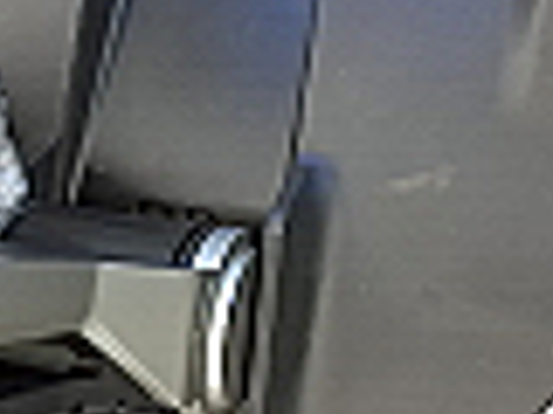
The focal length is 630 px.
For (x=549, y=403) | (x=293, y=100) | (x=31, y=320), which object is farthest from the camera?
(x=293, y=100)

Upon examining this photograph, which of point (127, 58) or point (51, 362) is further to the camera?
point (127, 58)

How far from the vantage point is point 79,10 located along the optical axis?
0.49 meters

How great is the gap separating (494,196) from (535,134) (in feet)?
0.14

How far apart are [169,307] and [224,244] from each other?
5.6 cm

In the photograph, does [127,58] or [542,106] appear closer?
[542,106]

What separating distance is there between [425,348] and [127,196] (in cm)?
24.4

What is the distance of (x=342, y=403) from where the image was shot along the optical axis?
0.38 m

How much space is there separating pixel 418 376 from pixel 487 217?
0.10 meters

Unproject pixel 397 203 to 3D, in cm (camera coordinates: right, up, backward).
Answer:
(7.5, 0.2, -39.1)

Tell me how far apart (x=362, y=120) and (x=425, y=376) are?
164 mm

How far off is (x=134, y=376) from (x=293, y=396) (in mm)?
121

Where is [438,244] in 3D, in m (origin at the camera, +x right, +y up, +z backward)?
(0.099, -0.023, -0.380)

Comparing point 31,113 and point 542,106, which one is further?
point 31,113

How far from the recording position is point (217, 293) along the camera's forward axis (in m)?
0.33

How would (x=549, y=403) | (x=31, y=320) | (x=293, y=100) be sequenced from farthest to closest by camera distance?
(x=293, y=100)
(x=549, y=403)
(x=31, y=320)

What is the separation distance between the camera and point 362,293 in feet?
1.26

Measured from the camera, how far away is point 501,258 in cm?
37.0

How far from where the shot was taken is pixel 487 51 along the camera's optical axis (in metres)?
0.39

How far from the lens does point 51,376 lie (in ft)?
0.89

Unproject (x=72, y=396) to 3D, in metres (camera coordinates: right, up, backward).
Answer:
(-0.090, -0.084, -0.270)

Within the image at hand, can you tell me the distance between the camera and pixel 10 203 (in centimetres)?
36.7

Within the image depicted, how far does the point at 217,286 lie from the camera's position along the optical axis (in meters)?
0.33
